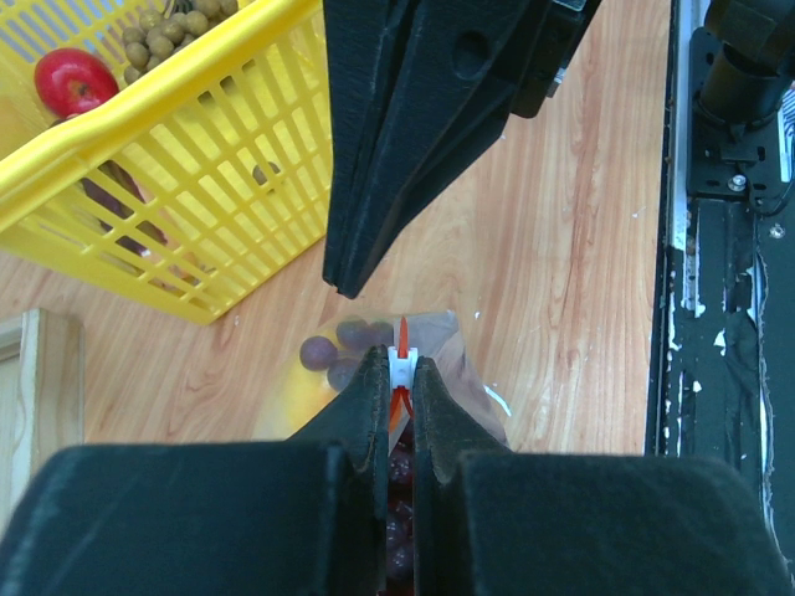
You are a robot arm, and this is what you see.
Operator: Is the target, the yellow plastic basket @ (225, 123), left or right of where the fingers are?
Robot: Should be left.
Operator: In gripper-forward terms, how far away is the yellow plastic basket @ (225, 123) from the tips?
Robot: Roughly 194 millimetres ahead of the tips.
